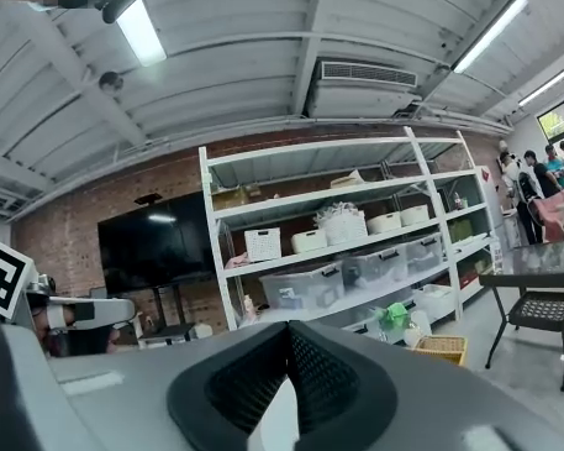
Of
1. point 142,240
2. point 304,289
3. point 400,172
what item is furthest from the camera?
point 400,172

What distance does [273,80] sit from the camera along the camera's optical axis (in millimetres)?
1815

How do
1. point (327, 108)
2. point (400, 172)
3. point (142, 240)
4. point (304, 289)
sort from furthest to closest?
1. point (400, 172)
2. point (327, 108)
3. point (142, 240)
4. point (304, 289)

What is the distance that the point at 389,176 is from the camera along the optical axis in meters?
2.112

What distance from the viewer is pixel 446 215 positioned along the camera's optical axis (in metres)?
1.494

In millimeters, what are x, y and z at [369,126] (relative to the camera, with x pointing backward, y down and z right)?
(-2341, -1412, 1233)

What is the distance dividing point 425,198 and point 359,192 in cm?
151.3

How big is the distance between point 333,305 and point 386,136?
96.23 inches

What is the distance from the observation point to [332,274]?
4.151 ft

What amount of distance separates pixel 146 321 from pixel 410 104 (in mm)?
4365

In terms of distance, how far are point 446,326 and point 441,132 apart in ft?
10.341

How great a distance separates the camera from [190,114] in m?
1.989

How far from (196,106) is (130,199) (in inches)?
54.18

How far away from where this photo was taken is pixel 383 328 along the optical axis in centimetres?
116.1

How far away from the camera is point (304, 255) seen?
1.295m

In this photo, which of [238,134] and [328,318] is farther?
[238,134]

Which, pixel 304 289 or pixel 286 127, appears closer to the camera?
pixel 304 289

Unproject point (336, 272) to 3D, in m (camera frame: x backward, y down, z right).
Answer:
(-1.300, 0.341, 0.394)

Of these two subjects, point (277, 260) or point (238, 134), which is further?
point (238, 134)

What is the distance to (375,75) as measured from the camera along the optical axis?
1592mm

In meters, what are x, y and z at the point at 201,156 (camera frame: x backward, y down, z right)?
(-1.372, -0.547, -0.632)

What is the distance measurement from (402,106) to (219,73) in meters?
2.342

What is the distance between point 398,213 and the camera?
4.966 feet
